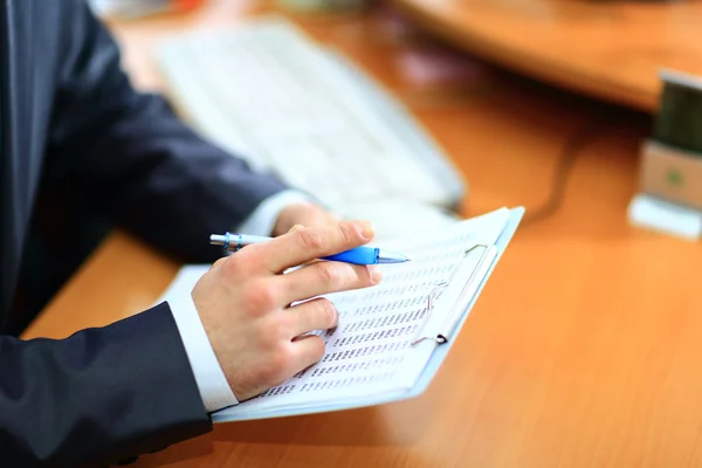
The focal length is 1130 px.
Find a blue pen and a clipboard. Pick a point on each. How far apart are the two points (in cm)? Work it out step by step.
Blue pen: at (343, 256), depth ≈ 83.8 cm
Clipboard: at (422, 334), depth ≈ 78.0 cm
Difference in the image plane ≈ 7.6 cm
Depth difference = 83.8 - 78.0 = 5.8 cm
Total distance = √(difference in the image plane² + depth difference²) = √(7.6² + 5.8²) = 9.6 cm
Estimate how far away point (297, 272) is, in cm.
82.8
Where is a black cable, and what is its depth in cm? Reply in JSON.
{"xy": [564, 171], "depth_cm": 118.1}
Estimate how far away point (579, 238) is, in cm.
106.1
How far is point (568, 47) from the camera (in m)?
1.255
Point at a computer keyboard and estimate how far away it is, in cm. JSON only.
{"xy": [304, 116], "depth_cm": 127.2}
